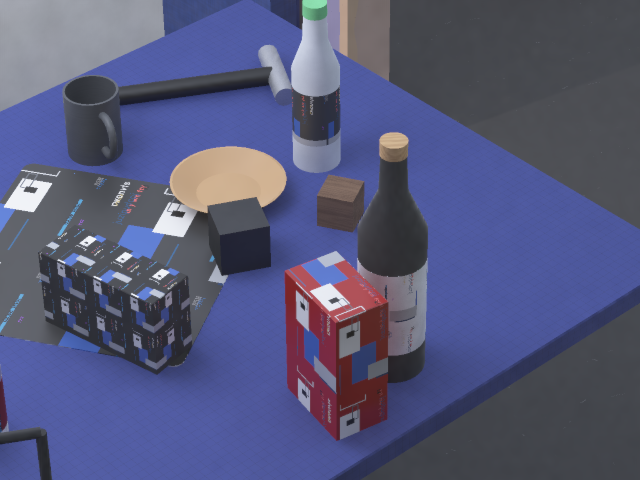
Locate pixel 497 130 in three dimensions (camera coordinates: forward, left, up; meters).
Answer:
(4.183, -0.339, 0.209)

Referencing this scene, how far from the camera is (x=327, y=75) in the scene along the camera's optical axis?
8.760ft

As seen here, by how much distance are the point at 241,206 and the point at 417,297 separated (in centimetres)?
31.4

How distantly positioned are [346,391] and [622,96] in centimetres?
207.8

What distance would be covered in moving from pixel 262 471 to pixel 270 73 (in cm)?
73.9

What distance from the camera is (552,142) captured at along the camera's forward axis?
4.150 meters

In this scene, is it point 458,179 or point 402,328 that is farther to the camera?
point 458,179

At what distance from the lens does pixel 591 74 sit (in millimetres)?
4336

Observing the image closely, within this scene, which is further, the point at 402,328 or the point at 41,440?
the point at 402,328

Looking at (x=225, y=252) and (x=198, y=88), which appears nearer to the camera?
(x=225, y=252)

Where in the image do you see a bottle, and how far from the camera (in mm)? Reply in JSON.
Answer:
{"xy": [397, 258], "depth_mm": 2325}

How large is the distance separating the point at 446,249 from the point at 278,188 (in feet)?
0.743

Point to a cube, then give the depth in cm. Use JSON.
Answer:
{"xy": [239, 236], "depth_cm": 255.7}

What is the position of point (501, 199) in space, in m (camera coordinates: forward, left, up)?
(2.703, -0.224, 0.050)

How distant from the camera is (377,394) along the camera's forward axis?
235.1cm

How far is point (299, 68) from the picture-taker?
105.19 inches

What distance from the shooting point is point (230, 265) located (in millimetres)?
2579

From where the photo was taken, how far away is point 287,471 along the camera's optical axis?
231.9cm

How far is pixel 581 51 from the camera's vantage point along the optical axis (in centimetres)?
440.3
